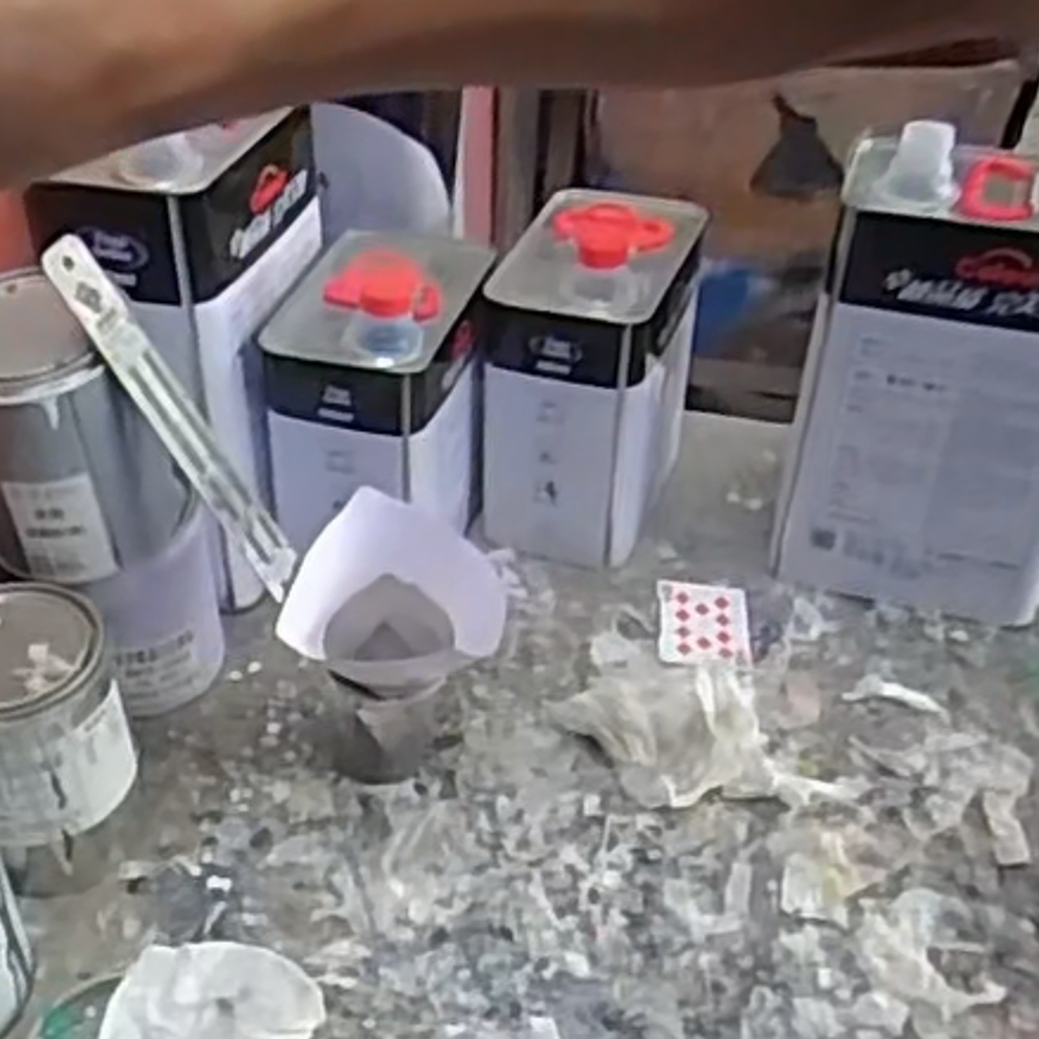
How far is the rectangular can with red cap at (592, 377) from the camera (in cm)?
93.2
